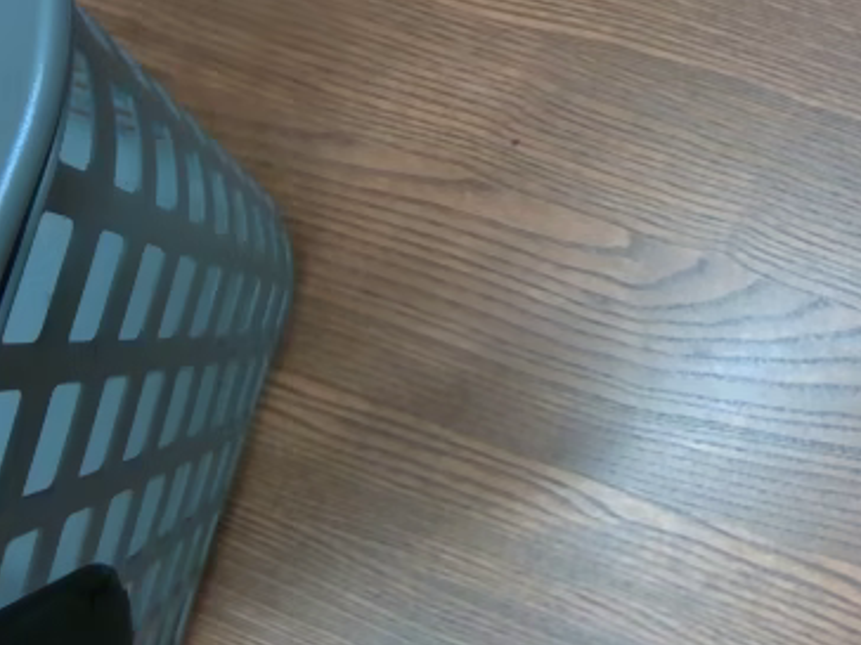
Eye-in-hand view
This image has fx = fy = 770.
Question: Please tell me how far I should go up or down in the gripper's frame to center on the basket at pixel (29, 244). (Unit: millimetres) Roughly is fine.
Answer: 27 mm up

Question: How much left-right adjustment before the fingers are lined up with the basket in millimetres? Roughly is fine.
Answer: 89 mm to the left

Question: What is the depth gap between the gripper fingertips and the basket, along the approach direction only in millimetres? Roughly is fine.
Answer: 61 mm

